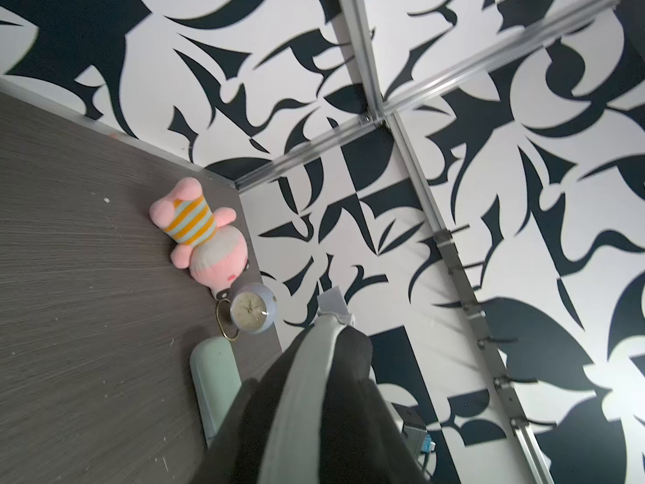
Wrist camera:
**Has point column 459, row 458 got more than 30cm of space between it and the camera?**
yep

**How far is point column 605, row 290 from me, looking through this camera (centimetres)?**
64.1cm

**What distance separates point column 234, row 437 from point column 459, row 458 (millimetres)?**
797mm

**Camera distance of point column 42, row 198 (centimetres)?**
31.9cm

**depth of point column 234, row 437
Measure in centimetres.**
6.9cm

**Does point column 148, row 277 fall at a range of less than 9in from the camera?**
nope

